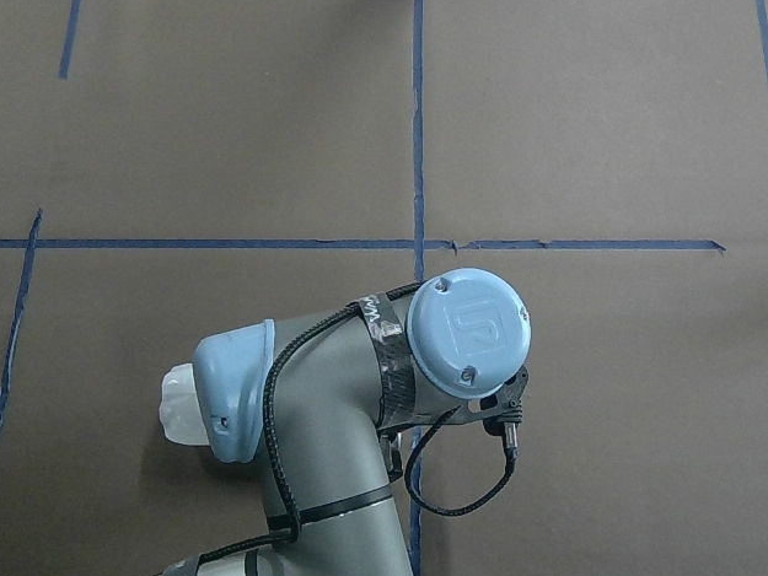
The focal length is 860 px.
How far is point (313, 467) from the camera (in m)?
0.476
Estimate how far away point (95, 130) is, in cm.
94.1
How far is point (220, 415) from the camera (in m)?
0.469
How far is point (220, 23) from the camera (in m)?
0.994
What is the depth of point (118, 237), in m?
0.896
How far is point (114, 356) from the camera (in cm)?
85.5
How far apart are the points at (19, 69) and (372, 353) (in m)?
0.723
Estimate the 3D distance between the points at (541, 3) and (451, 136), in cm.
21.9
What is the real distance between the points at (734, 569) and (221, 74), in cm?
75.1
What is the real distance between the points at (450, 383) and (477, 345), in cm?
2.8
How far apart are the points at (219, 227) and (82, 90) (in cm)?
24.4
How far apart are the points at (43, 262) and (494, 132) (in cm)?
49.6
